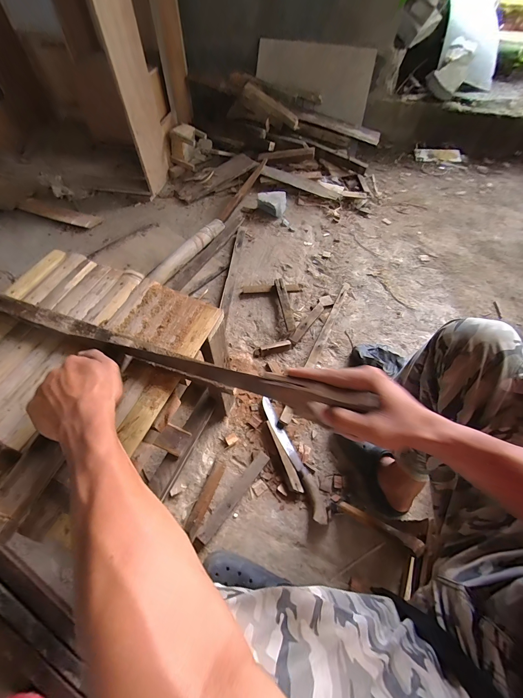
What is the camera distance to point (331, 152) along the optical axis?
1.49m

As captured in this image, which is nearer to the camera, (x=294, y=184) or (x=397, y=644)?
(x=397, y=644)

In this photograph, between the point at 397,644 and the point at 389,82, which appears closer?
the point at 397,644

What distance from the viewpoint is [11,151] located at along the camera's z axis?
1.48m

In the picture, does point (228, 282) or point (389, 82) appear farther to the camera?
point (389, 82)

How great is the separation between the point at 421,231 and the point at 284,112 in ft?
2.98

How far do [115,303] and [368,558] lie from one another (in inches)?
29.95

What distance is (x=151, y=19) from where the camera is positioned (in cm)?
112.0

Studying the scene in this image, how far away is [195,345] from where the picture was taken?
44.6 cm

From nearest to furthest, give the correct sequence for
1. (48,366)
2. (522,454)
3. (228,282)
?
1. (522,454)
2. (48,366)
3. (228,282)

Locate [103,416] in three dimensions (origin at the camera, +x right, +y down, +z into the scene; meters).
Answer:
(-0.160, 0.068, 0.280)

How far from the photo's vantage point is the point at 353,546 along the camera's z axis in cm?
64.6

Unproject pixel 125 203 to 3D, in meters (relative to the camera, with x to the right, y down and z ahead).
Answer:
(-0.656, -0.701, 1.337)

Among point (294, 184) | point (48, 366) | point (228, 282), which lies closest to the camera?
point (48, 366)

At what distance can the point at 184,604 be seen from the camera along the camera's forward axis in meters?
0.16

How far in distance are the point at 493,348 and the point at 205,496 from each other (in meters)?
0.66

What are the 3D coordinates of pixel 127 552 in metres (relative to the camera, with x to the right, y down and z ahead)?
(-0.088, 0.132, 0.181)

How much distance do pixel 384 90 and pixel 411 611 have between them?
2.35m

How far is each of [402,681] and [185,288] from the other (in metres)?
1.03

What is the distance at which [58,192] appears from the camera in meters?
1.30

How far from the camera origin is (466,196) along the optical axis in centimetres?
154.8

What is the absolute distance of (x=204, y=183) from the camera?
53.22 inches

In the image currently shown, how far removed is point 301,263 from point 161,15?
119.7 centimetres
